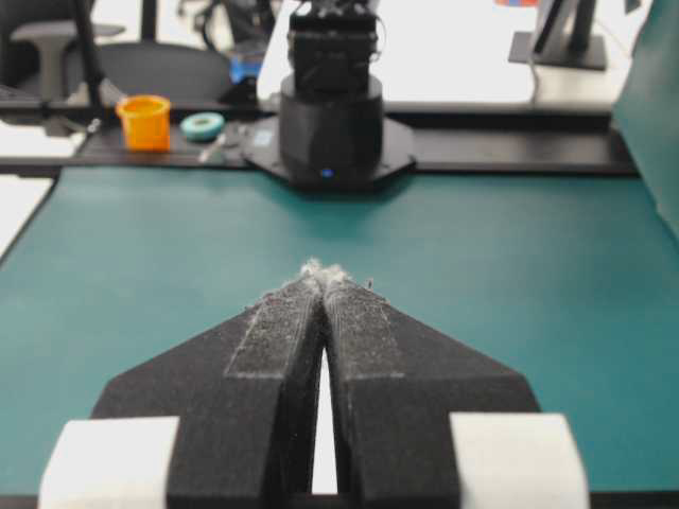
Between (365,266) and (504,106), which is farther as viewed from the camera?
(504,106)

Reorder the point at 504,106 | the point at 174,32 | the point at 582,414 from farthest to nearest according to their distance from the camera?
the point at 174,32 → the point at 504,106 → the point at 582,414

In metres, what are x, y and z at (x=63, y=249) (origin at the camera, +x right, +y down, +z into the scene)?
(-0.268, -0.014, 0.680)

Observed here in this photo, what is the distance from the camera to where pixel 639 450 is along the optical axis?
483mm

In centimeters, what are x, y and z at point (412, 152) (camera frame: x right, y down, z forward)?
(9.3, -13.6, 83.6)

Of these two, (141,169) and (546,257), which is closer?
(546,257)

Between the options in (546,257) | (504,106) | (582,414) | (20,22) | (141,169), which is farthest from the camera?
(20,22)

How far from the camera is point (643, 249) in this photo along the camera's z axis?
0.70m

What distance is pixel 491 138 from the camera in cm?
91.8

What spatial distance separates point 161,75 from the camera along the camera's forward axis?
62.05 inches

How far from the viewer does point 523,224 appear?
2.427 feet

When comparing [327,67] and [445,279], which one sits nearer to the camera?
[445,279]

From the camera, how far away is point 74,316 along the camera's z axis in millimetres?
595

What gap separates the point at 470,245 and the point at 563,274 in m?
0.10

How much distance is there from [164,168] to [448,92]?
0.43 meters

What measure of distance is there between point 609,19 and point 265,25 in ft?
4.73

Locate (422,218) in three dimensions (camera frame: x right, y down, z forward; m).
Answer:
(0.094, -0.049, 0.744)

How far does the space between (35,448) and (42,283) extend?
201mm

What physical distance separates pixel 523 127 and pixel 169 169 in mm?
482

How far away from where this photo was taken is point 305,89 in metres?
0.75

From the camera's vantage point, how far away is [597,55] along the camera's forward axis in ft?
3.83

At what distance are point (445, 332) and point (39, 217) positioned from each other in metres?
0.44

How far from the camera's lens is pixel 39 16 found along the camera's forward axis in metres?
1.60
